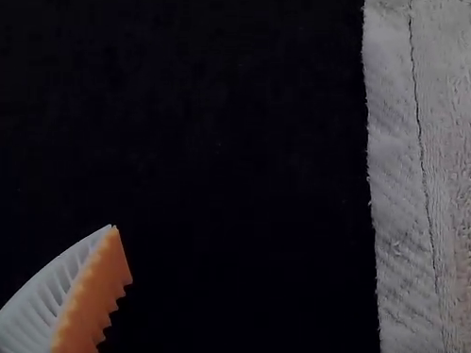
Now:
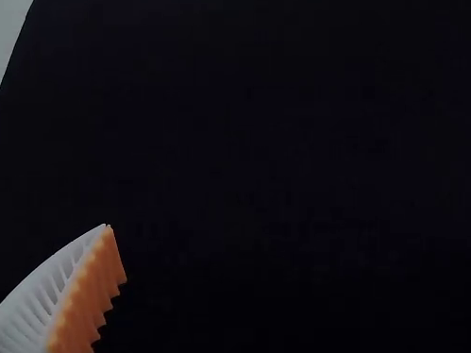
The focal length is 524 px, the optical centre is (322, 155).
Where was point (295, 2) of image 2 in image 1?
out of view
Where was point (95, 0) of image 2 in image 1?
out of view
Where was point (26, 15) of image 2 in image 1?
out of view
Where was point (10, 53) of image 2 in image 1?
out of view
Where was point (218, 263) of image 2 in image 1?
out of view
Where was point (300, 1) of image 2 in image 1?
out of view
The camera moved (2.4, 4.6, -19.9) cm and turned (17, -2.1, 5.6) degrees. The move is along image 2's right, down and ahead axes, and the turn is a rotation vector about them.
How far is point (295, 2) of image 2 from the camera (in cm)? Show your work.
In image 1: out of view, so can't triangulate
Depth: about 40.2 cm
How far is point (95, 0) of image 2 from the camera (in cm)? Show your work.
In image 1: out of view, so can't triangulate
Depth: about 41.8 cm
